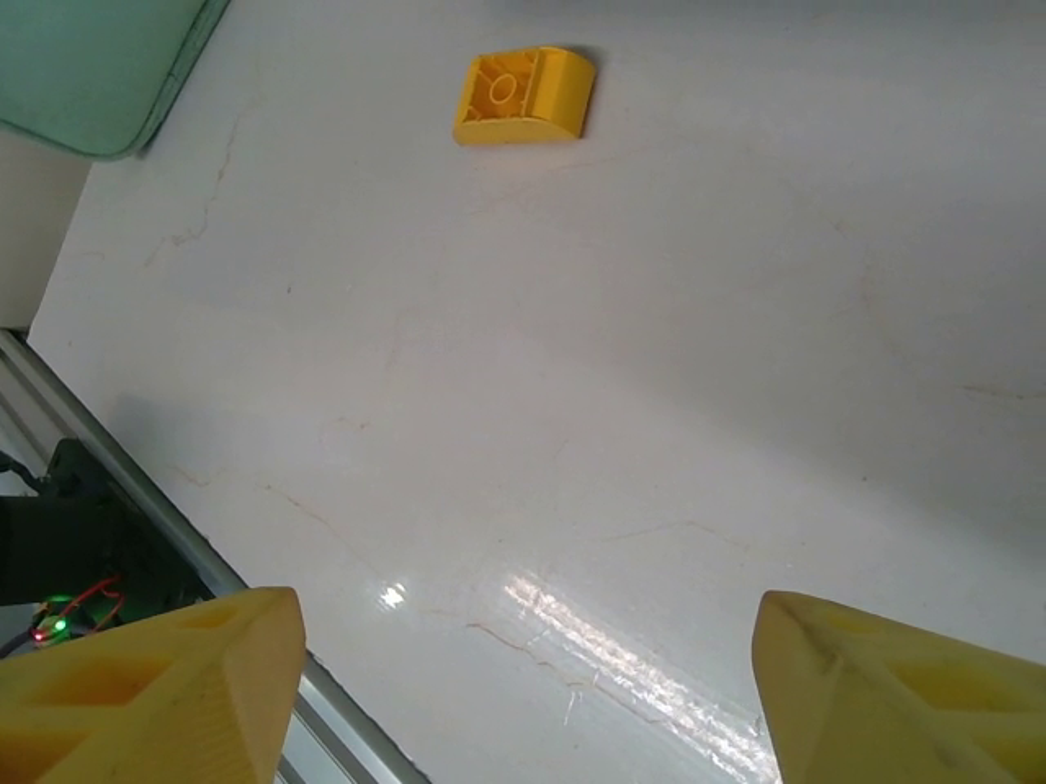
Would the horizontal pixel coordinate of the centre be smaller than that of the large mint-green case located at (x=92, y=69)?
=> no
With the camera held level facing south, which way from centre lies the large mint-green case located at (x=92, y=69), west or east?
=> east
